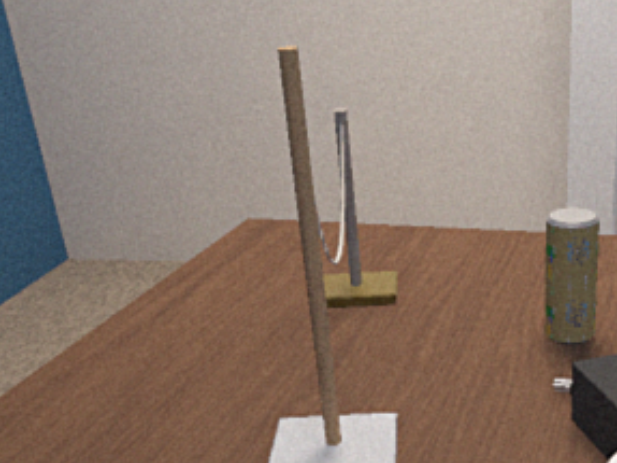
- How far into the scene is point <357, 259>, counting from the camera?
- 102.3 cm, roughly.
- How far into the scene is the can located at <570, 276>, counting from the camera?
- 83.4 cm, roughly.
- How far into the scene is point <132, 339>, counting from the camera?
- 99.3 cm, roughly.
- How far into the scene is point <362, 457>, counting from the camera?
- 68.9 cm, roughly.
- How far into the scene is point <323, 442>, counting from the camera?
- 71.7 cm, roughly.
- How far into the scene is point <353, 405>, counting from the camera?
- 79.7 cm, roughly.
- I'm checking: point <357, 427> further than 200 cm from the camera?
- no
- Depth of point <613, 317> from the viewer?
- It's 91.1 cm away.
